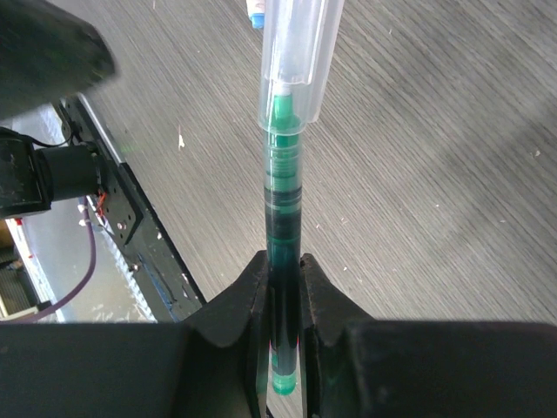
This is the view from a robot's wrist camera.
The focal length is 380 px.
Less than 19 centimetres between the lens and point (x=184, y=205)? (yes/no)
No.
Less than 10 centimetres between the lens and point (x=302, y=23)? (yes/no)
Yes.
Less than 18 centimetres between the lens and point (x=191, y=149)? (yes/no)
No.
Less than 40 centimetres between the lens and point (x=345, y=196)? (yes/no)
Yes.
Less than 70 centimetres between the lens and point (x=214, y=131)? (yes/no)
Yes.
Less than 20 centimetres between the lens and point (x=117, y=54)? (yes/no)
No.
